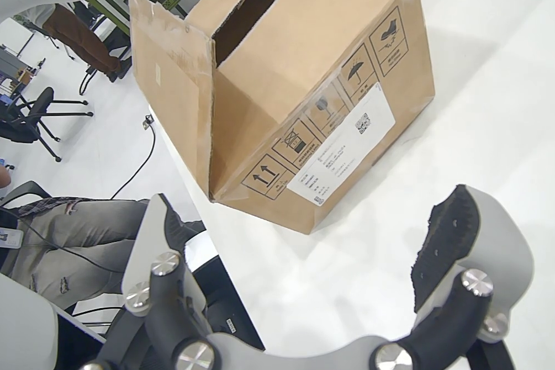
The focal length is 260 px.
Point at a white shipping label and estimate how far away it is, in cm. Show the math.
Position in the image: (343, 149)
Endpoints: (303, 197), (387, 101)
Apparent size = sqrt((387 - 303)**2 + (197 - 101)**2) = 128 px
Physical size ~ 13.2 cm
Depth = focal length * physical size / apparent size = 260 * 13.2 / 128 = 26.8 cm
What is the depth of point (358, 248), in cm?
30.4
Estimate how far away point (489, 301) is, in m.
0.07
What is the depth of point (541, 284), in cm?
21.1
